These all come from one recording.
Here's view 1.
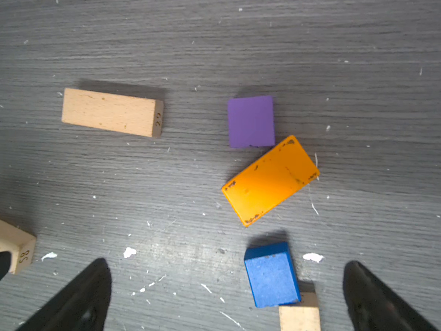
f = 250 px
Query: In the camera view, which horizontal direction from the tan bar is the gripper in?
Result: left
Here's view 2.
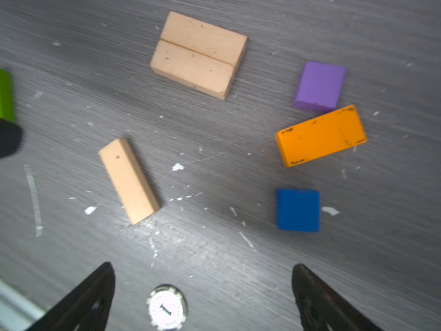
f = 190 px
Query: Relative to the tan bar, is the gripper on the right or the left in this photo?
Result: right
